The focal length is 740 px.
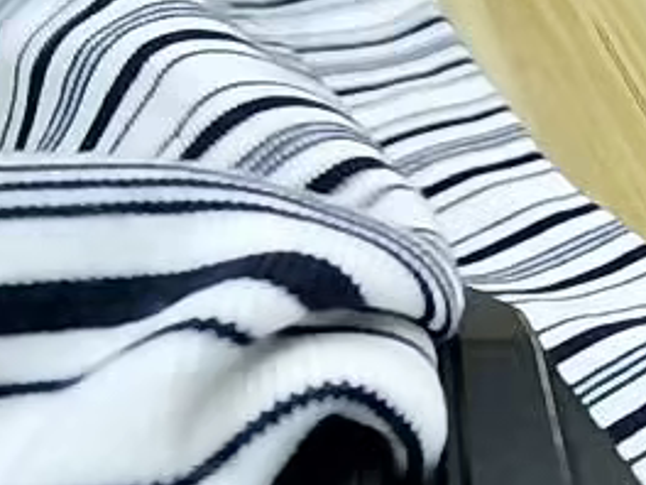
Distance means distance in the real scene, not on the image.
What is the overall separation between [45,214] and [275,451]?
2.8 cm

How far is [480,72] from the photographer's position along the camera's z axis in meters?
0.211

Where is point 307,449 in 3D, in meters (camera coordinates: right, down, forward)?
(-0.001, 0.018, 0.063)

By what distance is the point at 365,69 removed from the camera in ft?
0.685

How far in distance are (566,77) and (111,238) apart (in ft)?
0.604

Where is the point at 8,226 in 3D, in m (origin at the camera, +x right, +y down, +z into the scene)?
(-0.026, -0.001, 0.067)

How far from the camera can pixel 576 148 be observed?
0.650 ft

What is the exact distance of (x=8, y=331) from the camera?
0.213 ft

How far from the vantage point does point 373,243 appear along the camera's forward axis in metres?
0.070

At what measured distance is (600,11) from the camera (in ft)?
0.795

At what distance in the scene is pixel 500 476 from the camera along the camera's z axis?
0.058 m

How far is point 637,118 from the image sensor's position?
0.207 metres

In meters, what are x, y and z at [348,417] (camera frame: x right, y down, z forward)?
(0.002, 0.015, 0.063)

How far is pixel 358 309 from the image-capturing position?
0.219 feet
